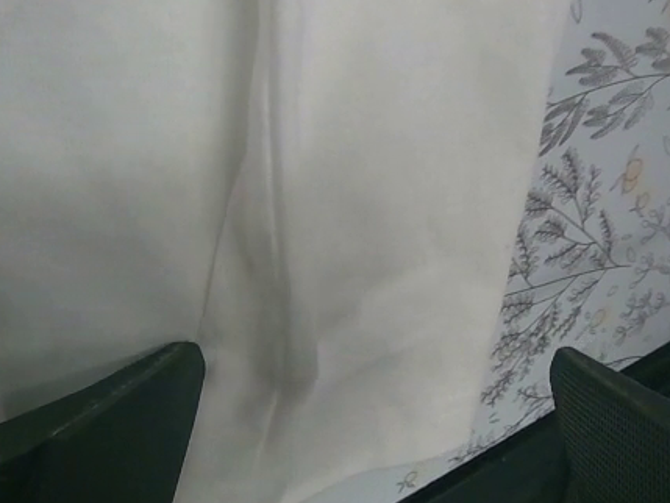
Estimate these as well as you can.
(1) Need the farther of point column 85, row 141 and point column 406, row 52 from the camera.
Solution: point column 406, row 52
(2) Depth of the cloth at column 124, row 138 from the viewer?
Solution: 125 millimetres
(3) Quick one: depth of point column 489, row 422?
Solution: 249 millimetres
